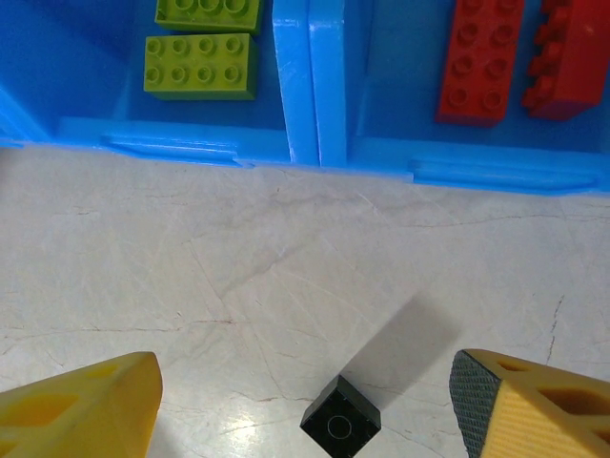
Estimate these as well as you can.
The red lego located at x=481, y=54 is fixed in place; which horizontal direction should the black cube located at x=341, y=420 be shifted to reach it?

Right.

Should the gripper go up or down in the frame to approach the red lego located at x=481, y=54?

Up.

relative to the black cube located at x=341, y=420, is the red lego located at x=481, y=54 down or up in the photo

Up.

